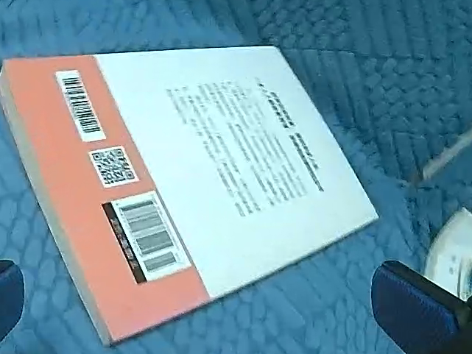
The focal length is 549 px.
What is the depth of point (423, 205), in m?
0.394
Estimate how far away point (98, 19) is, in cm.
34.8
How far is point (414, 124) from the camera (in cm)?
39.2
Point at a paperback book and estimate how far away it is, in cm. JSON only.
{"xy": [187, 175], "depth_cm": 29.6}
